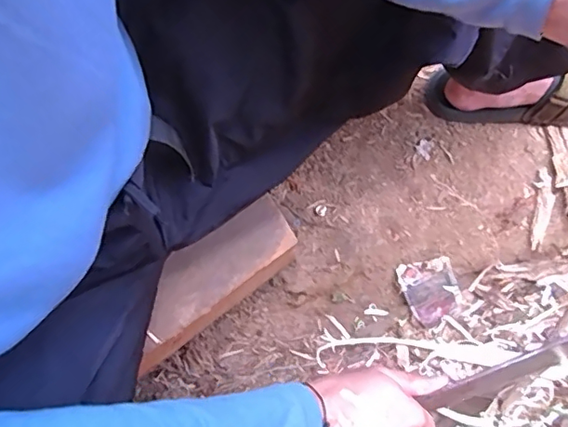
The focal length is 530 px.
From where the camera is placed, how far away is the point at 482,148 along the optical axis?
740mm

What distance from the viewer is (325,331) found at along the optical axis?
2.457ft

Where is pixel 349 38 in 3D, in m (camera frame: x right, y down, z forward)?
(0.047, -0.125, 0.384)

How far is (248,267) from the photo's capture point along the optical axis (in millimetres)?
598

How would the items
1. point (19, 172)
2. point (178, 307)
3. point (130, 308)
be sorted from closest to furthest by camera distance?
point (19, 172), point (130, 308), point (178, 307)

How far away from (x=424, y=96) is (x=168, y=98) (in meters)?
0.446

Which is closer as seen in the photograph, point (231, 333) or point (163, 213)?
point (163, 213)

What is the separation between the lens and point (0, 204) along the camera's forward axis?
0.955 ft

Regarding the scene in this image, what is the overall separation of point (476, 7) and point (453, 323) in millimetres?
568

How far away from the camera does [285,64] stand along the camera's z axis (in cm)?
41.3

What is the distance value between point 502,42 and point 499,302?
0.399 m

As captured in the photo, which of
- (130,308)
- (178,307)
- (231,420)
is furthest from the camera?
(178,307)

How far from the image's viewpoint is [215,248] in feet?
1.984

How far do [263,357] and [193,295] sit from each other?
0.667 ft

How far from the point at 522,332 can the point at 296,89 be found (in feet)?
1.732

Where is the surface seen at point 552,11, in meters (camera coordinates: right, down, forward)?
(0.121, -0.090, 0.234)

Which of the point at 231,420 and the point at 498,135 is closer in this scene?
the point at 231,420

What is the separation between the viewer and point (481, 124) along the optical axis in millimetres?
748

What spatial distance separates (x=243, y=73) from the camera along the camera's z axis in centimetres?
42.2

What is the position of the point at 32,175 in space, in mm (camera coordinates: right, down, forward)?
(-137, -20, 303)

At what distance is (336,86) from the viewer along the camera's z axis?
438 mm

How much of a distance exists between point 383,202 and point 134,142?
1.392 feet

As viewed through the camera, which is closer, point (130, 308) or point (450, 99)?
point (130, 308)
